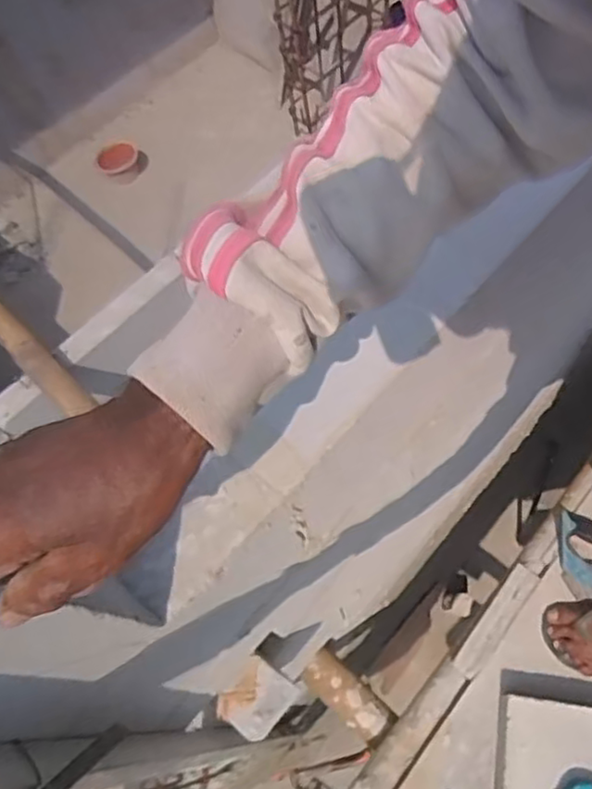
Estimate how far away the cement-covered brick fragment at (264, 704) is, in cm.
82.4
